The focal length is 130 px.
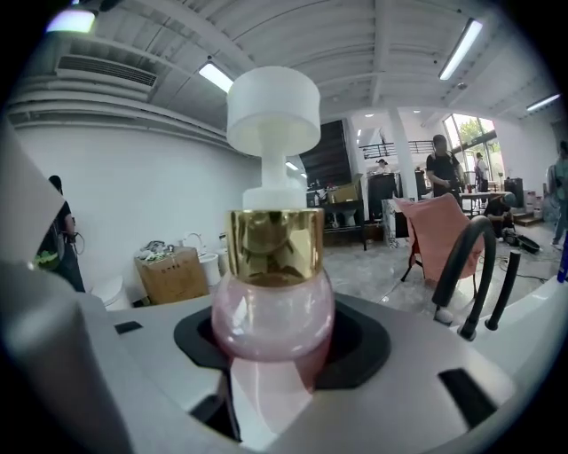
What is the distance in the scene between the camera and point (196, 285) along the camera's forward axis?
1.254 metres

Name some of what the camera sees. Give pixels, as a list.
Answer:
- pink pump bottle (273, 306)

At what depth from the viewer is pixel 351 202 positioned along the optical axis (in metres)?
2.156

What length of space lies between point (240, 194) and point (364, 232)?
292.9 cm

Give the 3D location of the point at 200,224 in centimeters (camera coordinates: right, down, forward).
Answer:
(-154.0, 1.5, 224.7)

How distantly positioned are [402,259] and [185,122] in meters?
3.924

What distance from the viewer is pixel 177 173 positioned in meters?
1.883

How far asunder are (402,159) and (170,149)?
423.5 centimetres

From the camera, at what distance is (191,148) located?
2.110 meters

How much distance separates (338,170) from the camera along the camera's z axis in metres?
3.868

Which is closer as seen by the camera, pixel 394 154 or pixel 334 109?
pixel 334 109

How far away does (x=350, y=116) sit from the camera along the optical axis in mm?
2271

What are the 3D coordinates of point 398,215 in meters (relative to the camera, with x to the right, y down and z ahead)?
(1.866, -0.132, 1.799)

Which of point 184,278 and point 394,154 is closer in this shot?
point 184,278

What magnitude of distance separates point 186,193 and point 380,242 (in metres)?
3.691

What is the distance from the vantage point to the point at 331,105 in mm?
2186

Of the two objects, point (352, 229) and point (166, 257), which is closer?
point (166, 257)

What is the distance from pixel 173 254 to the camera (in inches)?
44.00
